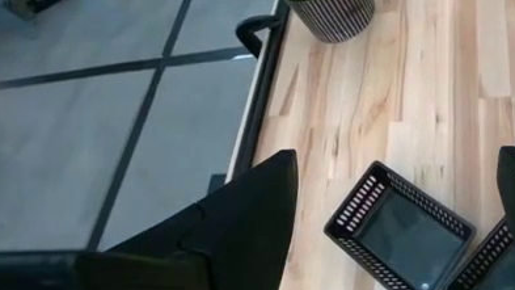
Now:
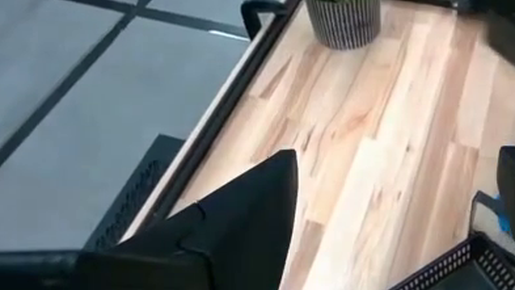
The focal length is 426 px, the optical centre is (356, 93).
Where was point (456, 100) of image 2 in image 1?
[473, 52]
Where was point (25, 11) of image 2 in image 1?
[72, 96]
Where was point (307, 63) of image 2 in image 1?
[314, 65]
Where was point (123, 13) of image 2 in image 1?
[154, 69]
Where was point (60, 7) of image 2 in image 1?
[100, 82]
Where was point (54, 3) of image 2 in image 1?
[93, 81]
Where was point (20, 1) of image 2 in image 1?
[66, 90]
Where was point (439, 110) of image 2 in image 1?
[458, 69]
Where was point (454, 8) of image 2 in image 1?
out of view
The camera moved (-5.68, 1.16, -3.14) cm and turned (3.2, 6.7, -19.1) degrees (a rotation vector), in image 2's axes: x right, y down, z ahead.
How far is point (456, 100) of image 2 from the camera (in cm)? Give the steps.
Same point in image 1: (473, 52)
Lens distortion: small
Corrected for the turn = (473, 52) rotated by (-3.2, -6.7, 19.1) degrees = (424, 108)
Disparity in x = 424 - 456 = -32 px
Pixels from centre = 424 - 356 = 68 px
Depth = (focal length * move right - pixels from centre * move ahead) / disparity = (426 * (-5.68) - 68 * (-3.14)) / (-32) = (-2419.68 - (-213.52)) / (-32) = -2206.16 / (-32) = 68.9 cm
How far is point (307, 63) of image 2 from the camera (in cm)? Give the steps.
Same point in image 1: (314, 65)
Lens distortion: small
Corrected for the turn = (314, 65) rotated by (-3.2, -6.7, 19.1) degrees = (272, 67)
Disparity in x = 272 - 307 = -35 px
Pixels from centre = 272 - 356 = -84 px
Depth = (focal length * move right - pixels from centre * move ahead) / disparity = (426 * (-5.68) - (-84) * (-3.14)) / (-35) = (-2419.68 - 263.76) / (-35) = -2683.44 / (-35) = 76.7 cm
